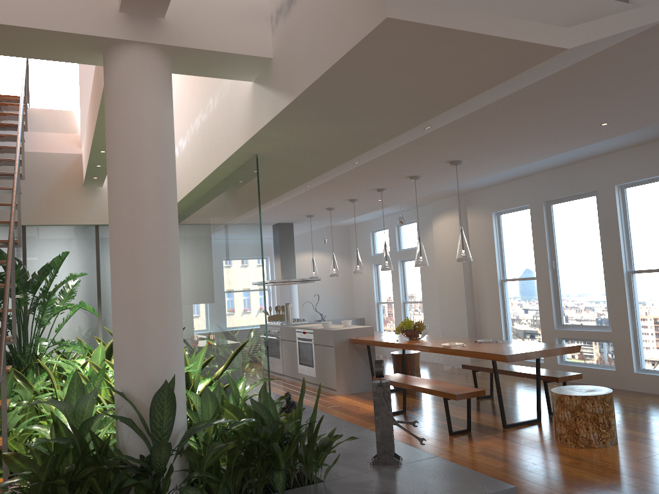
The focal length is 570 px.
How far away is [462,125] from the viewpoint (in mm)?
4355

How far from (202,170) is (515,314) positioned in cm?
538

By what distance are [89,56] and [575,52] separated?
2337 mm

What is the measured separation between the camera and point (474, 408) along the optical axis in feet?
19.9

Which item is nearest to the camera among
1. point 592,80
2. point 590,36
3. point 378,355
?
point 590,36

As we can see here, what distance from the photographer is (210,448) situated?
254 centimetres

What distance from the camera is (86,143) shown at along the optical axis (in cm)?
560

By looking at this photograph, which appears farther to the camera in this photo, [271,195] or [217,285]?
[271,195]

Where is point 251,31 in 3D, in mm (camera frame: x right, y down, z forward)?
(-404, -1122, 2975)

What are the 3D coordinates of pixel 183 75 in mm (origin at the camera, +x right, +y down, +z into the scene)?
(-1292, -1520, 5059)

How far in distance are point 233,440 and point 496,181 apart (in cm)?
615

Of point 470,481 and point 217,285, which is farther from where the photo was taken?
point 217,285

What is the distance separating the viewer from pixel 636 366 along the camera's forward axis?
641cm

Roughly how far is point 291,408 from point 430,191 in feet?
12.1

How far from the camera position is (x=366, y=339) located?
7.06m

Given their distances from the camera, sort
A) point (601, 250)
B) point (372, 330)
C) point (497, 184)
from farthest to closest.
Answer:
point (497, 184), point (372, 330), point (601, 250)

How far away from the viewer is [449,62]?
243 cm

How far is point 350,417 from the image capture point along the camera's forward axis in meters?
5.98

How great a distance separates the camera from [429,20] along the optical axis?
81.2 inches

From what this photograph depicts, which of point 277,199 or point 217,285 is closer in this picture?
point 217,285

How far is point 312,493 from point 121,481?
0.88m

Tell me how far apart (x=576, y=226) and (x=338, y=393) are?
3.66 meters

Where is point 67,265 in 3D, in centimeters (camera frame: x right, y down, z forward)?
(-298, 22, 648)
